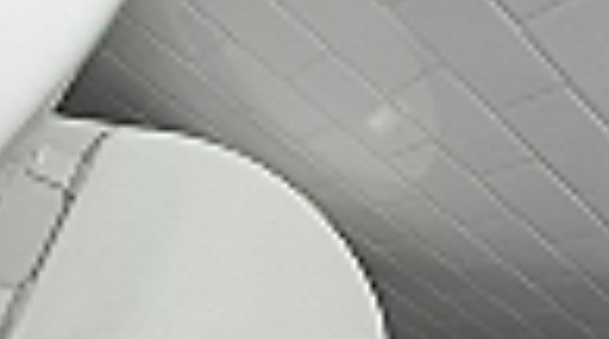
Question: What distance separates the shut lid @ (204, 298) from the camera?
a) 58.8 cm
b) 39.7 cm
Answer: a

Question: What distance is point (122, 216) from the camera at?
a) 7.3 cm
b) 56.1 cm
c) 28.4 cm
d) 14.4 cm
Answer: b

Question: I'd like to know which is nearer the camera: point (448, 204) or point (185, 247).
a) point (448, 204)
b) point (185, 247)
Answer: b

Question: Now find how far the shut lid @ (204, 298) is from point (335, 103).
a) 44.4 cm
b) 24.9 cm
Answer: b

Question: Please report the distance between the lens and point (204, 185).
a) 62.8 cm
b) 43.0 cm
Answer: a

